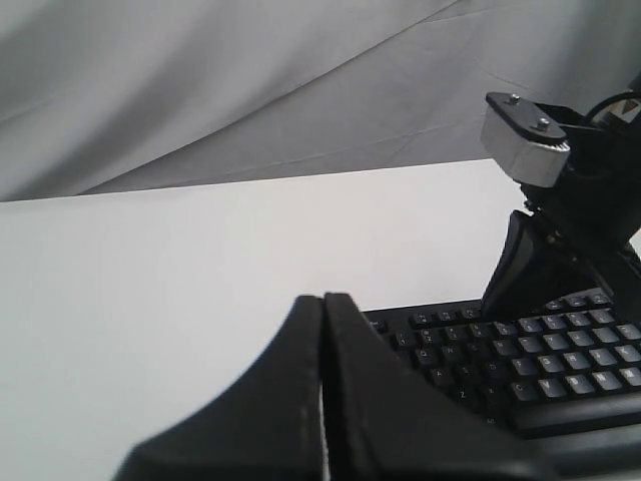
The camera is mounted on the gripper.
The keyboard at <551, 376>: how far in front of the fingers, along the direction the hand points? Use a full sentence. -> Moving straight along its axis, the tool tip reaches the level of the keyboard at <551, 376> after 17.6 cm.
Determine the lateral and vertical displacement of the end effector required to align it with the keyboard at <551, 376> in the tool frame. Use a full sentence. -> In gripper coordinates, pointing the fingers straight at the keyboard at <551, 376> calls for a shift of 15.5 cm to the right and 14.6 cm down.
